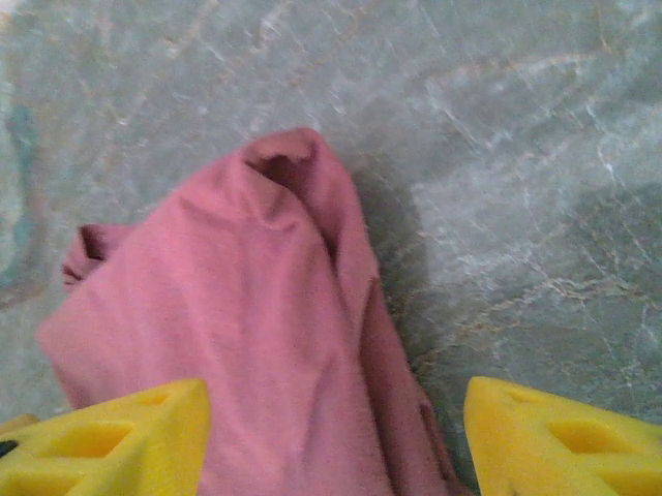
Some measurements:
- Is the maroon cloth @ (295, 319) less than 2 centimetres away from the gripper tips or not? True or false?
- false
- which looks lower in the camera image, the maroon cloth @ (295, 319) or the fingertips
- the fingertips
